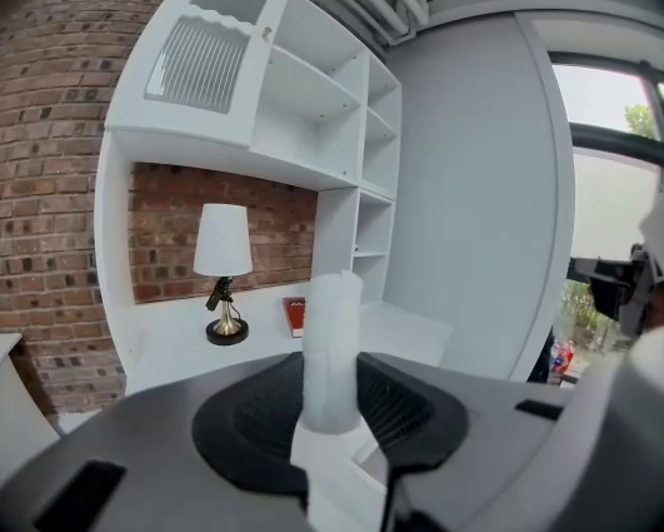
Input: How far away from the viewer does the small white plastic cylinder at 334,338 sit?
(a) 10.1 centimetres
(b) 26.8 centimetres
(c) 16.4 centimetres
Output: a
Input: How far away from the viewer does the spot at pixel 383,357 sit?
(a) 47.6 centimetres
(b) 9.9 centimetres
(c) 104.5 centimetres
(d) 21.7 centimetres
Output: b
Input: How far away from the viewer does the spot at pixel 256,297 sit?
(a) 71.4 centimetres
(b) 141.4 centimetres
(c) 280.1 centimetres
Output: a
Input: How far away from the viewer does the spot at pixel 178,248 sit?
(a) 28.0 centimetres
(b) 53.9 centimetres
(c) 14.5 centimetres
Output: b
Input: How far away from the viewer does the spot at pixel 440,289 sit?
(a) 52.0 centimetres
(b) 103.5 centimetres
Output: b
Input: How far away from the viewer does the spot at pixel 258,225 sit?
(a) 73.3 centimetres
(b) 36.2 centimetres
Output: a
